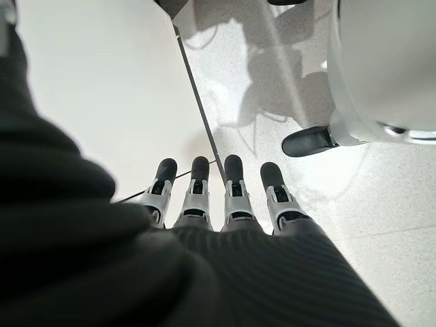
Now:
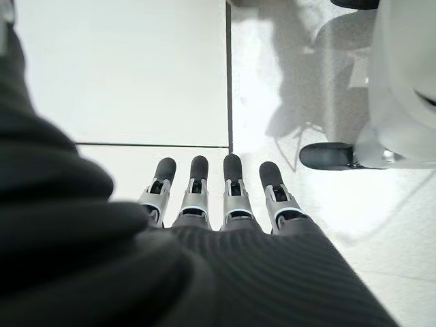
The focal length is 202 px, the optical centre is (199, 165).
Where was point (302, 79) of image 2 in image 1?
[264, 78]
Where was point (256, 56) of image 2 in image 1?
[215, 68]
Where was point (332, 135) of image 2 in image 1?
[306, 121]
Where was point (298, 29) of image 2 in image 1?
[246, 35]
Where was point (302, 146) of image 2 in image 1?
[282, 138]
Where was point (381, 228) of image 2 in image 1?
[374, 192]
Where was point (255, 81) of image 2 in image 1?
[221, 90]
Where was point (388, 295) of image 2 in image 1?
[400, 249]
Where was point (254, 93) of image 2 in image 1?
[224, 102]
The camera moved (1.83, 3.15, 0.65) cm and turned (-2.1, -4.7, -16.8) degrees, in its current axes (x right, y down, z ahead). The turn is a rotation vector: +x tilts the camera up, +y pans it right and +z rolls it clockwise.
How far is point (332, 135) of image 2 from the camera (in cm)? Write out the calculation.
Match in image 1: (306, 121)
Lens distortion: small
With the camera's turn undone = (306, 121) rotated by (2.1, 4.7, 16.8) degrees = (339, 148)
Shift in y = 148 − 135 = 13 px
Pixels from centre = 148 − 165 = -17 px
Depth = (focal length × move down − pixels from centre × move ahead) ÷ shift = (202 × 3.15 − (-17) × 0.65) ÷ 13 = (636.3 − (-11.05)) ÷ 13 = 647.35 ÷ 13 = 49.8 cm
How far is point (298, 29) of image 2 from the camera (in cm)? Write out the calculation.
Match in image 1: (246, 35)
Lens distortion: small
With the camera's turn undone = (246, 35) rotated by (2.1, 4.7, 16.8) degrees = (304, 43)
Shift in y = 43 − 29 = 14 px
Pixels from centre = 43 − 165 = -122 px
Depth = (focal length × move down − pixels from centre × move ahead) ÷ shift = (202 × 3.15 − (-122) × 0.65) ÷ 14 = (636.3 − (-79.3)) ÷ 14 = 715.6 ÷ 14 = 51.1 cm
